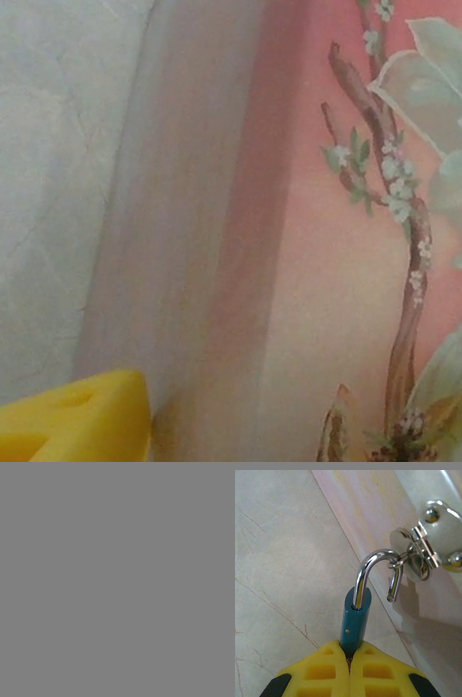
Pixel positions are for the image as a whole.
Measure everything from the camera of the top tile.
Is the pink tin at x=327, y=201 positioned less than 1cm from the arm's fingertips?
No.
